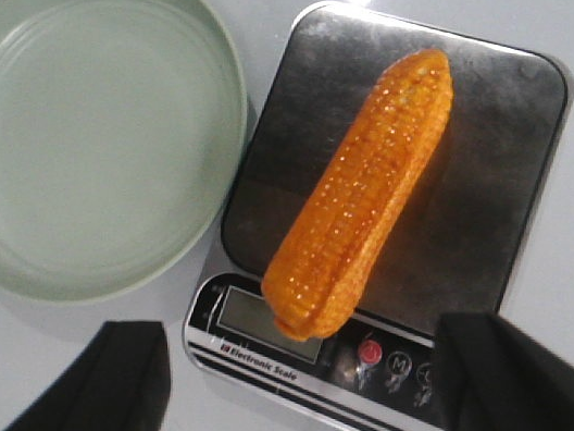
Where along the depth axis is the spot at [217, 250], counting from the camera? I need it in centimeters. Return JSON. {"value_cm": 28.1}
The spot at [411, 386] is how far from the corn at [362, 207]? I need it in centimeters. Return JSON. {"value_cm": 9.7}
